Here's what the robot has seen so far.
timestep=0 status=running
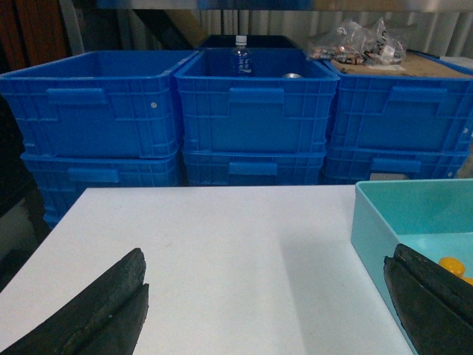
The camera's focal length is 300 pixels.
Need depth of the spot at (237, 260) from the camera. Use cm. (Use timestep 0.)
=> 43.2 centimetres or so.
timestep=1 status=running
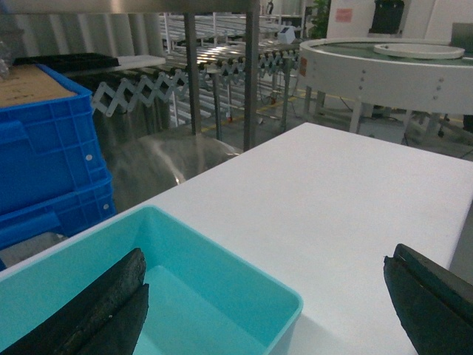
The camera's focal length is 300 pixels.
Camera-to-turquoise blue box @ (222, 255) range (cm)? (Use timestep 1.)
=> Depth: 31.3 centimetres.
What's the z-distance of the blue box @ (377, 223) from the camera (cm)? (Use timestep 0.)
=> The camera is 36.4 centimetres from the blue box @ (377, 223).
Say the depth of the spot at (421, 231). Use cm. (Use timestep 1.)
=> Around 50.5 centimetres.
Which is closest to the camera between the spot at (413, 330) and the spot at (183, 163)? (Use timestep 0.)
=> Should be the spot at (413, 330).
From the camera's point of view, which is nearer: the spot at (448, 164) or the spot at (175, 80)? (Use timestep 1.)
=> It's the spot at (448, 164).
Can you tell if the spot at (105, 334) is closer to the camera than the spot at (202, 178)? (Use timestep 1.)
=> yep
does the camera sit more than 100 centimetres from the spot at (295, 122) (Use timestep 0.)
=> nope
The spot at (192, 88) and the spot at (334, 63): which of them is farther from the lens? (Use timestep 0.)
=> It would be the spot at (334, 63).
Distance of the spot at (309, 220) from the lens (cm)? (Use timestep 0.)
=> 51.4 centimetres, roughly.
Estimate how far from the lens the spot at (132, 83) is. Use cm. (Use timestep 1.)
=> The camera is 149.0 centimetres from the spot at (132, 83).
